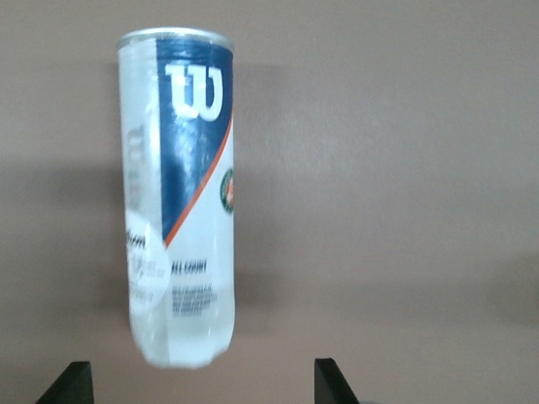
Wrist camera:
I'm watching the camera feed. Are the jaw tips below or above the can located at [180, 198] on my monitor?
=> below
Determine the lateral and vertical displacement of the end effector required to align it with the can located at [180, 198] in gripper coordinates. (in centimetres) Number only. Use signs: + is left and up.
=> (1.6, 7.1)
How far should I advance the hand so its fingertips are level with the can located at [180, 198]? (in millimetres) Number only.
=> 61
